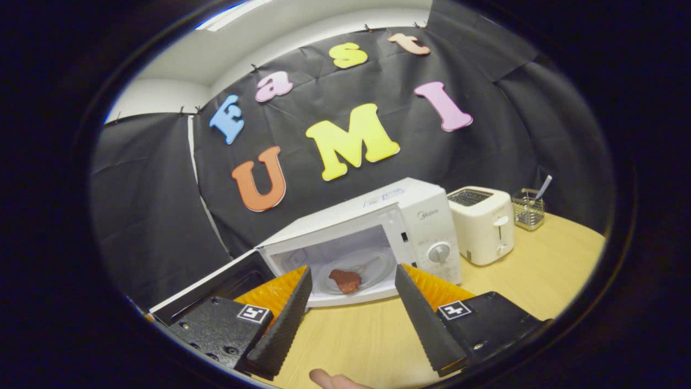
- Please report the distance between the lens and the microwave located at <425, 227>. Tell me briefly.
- Around 270 mm.
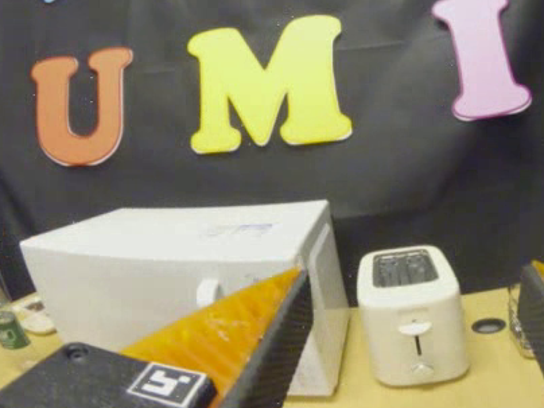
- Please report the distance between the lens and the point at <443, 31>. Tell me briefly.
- Around 761 mm.
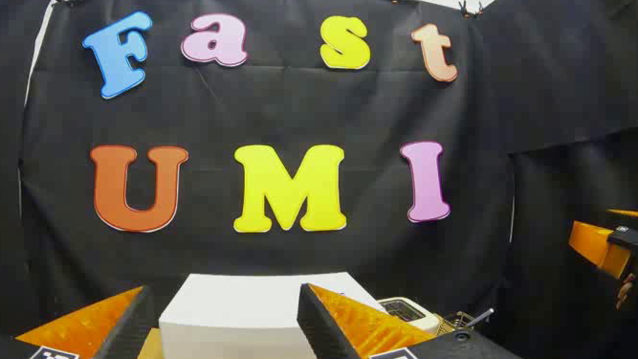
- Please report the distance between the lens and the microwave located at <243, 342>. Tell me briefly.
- Around 419 mm.
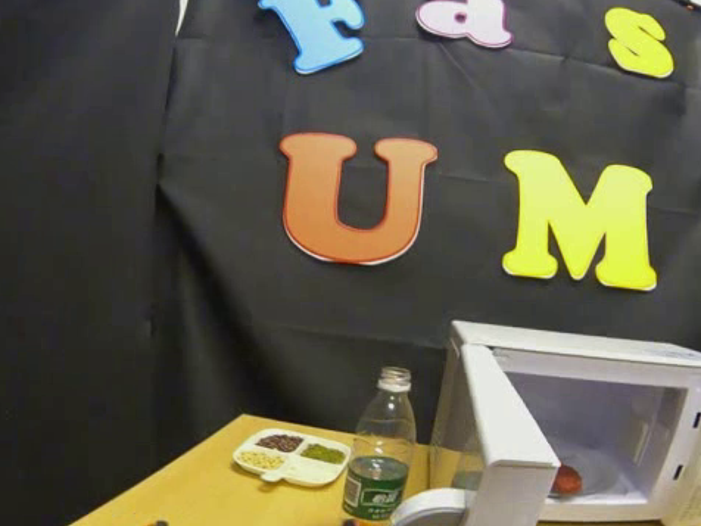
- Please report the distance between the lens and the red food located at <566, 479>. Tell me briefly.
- Around 472 mm.
